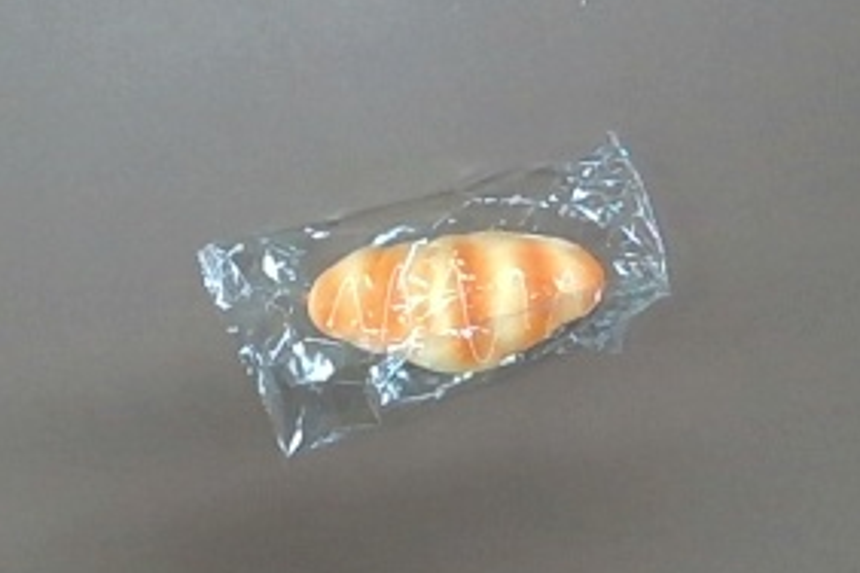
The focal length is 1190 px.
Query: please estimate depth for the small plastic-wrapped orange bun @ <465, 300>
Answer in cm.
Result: Approx. 51.5 cm.
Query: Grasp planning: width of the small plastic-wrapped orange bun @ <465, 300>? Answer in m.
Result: Approx. 0.059 m.
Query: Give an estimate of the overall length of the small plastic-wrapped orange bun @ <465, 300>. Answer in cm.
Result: Approx. 13.0 cm.
